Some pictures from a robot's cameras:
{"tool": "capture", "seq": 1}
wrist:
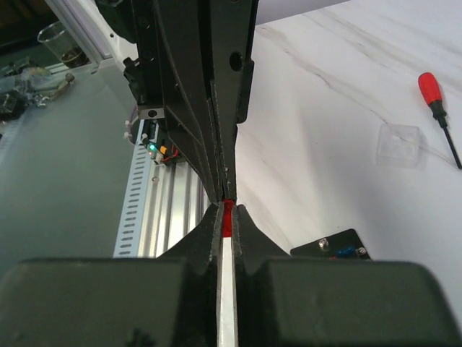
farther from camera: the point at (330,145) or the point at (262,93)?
point at (262,93)

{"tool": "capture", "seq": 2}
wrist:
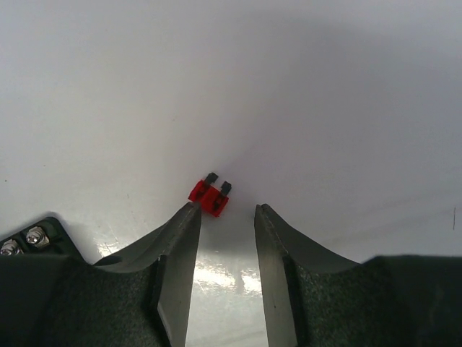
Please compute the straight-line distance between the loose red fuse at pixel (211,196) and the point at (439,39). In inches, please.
5.5

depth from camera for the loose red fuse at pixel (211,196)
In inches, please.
5.9

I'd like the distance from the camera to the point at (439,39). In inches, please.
5.6

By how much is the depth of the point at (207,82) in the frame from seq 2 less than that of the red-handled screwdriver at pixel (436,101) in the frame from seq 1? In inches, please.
10.4

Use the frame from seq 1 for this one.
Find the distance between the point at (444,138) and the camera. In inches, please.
15.3

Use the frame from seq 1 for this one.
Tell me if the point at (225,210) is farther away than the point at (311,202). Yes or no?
No.

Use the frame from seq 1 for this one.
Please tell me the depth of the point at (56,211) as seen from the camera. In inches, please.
19.9

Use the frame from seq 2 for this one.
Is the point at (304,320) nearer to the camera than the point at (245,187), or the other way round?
point at (304,320)

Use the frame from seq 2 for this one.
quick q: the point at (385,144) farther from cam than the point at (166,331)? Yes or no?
Yes.

